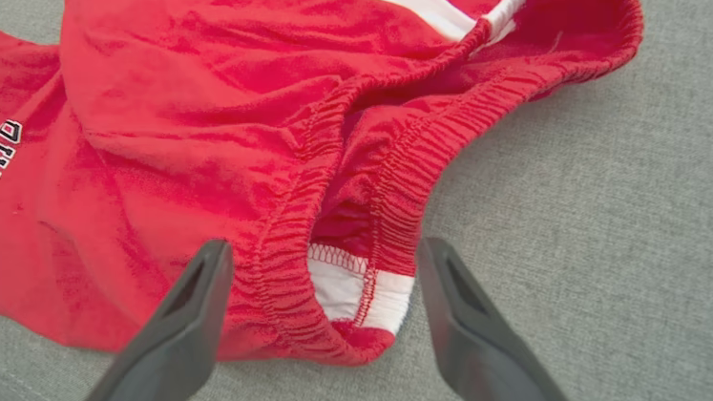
- I need to know: is the point at (668, 356) over 10 in from the camera? Answer in JSON.
- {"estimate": false}
- please estimate depth for the point at (372, 275)
In inches, please. Roughly is fine. Answer in JSON.
- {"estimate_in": 6}
- please estimate depth for the point at (61, 374)
In inches, please. Roughly is fine. Answer in JSON.
- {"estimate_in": 8}
- In terms of depth, which comes first from the camera: the point at (91, 15) or the point at (266, 253)? Answer in JSON.
- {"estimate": "point at (266, 253)"}
